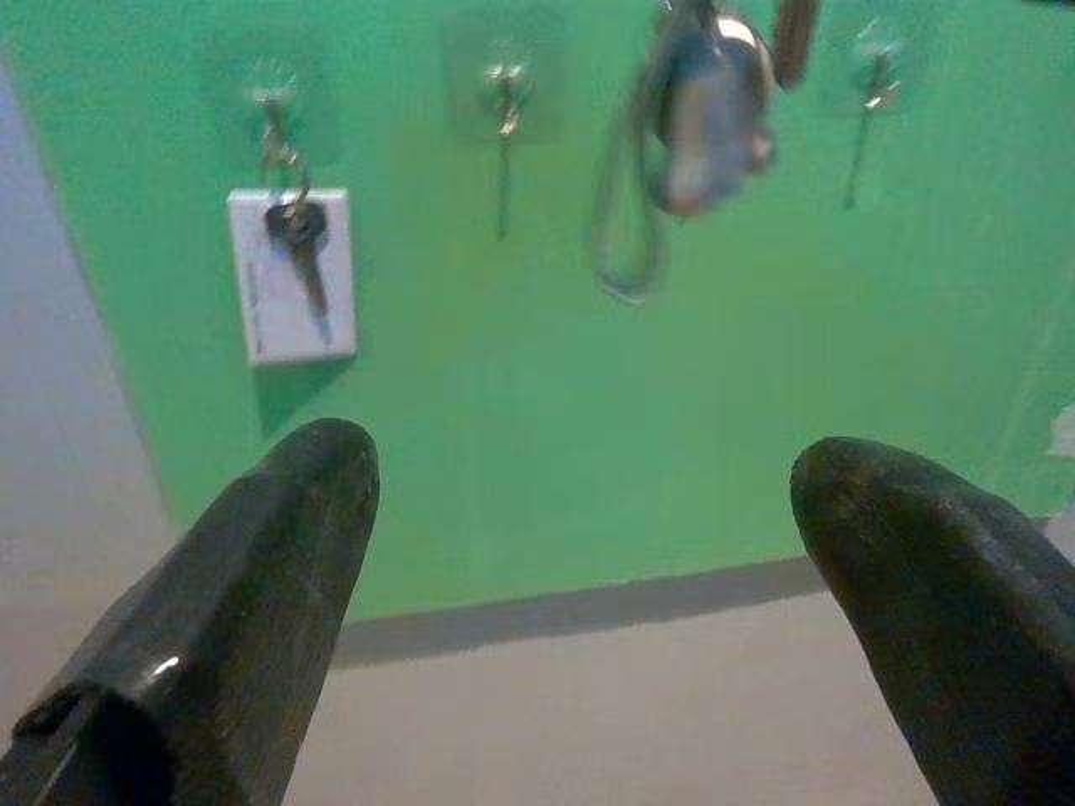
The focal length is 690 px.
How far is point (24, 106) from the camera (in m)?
0.286
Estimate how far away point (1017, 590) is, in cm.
6.4
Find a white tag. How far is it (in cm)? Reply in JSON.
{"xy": [296, 274], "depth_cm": 32.9}
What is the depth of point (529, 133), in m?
0.325
